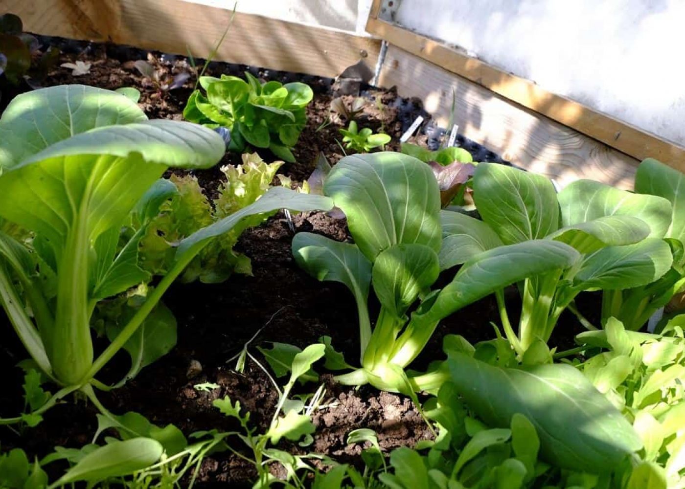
In three-dimensional space, how far apart are the large green leaf at x=549, y=410 and the small seedling at x=161, y=77? [cm] Return JSON.
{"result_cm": 73.4}
In three-dimensional space, how far apart are the red-tinged lettuce leaf at x=450, y=179 and the spot at pixel x=443, y=245? [cm] Return JSON.
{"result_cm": 15.9}
In three-dimensional space, how far apart are the spot at pixel x=279, y=287 and the spot at pixel x=516, y=123? [cm] Return JSON.
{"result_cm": 51.2}
Looking at this photo, what's the depth of the red-tinged lettuce leaf at x=450, y=179? [cm] Return JSON.
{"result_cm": 94.5}
Camera-to-small seedling at x=161, y=77 range? [cm] Return JSON.
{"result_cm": 115.6}
